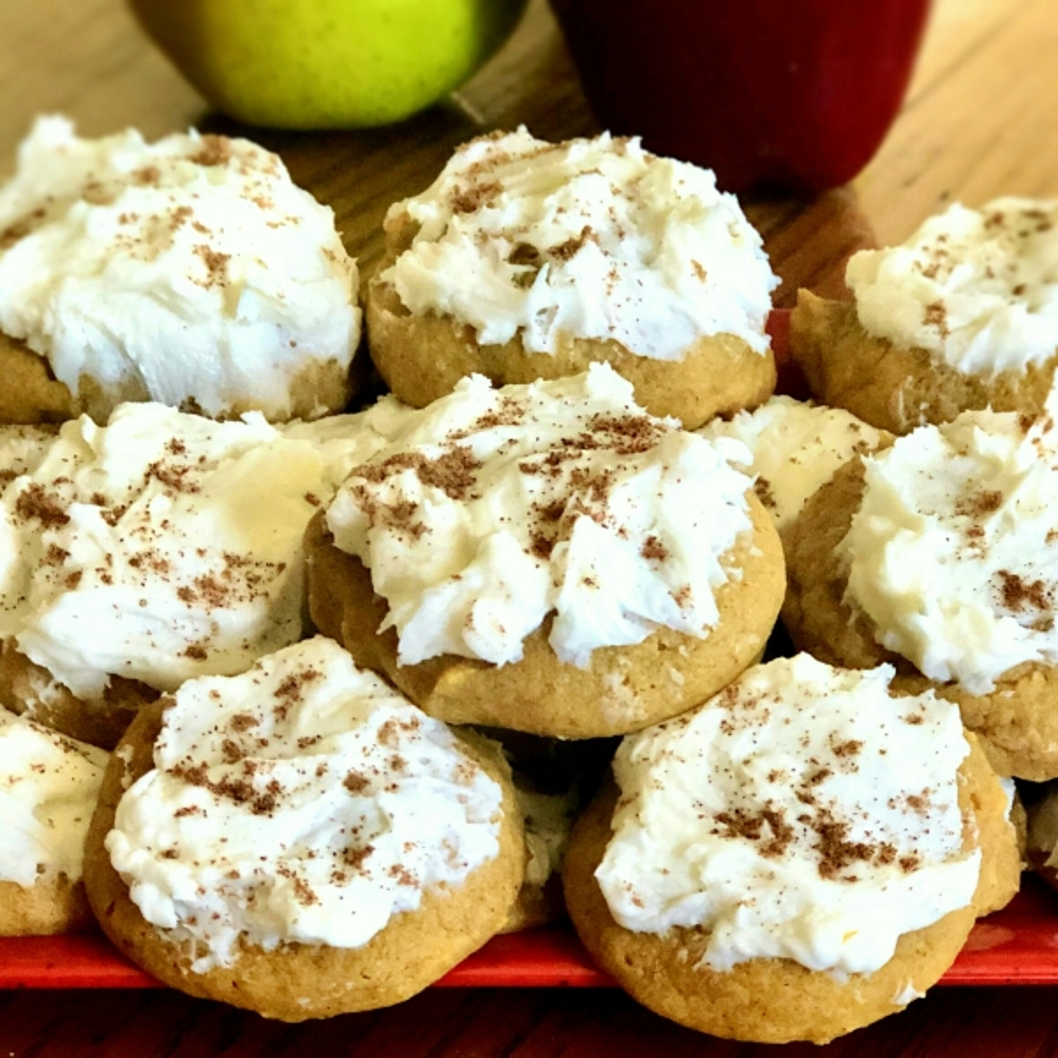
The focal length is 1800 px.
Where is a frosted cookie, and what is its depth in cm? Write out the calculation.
Location: (547, 559)
Endpoints: (311, 538), (783, 581)
Size in the image = √((783 - 311)² + (581 - 538)²) = 474 px
Real size ≈ 6.4 cm
Depth = focal length × real size / size in the image = 1800 × 6.4 / 474 = 24.3 cm
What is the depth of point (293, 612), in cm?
26.5
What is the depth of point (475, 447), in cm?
25.7
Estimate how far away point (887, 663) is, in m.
0.254
